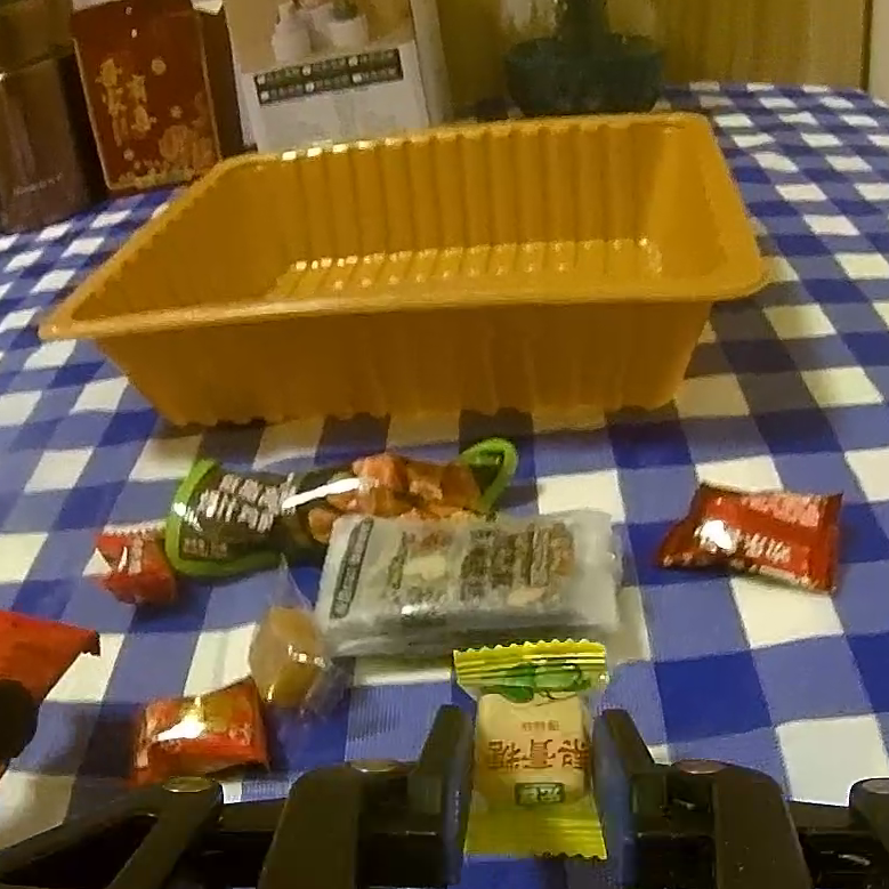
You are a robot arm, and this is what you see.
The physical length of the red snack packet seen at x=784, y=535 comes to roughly 4.8 centimeters.
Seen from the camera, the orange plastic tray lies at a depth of 44.3 centimeters.
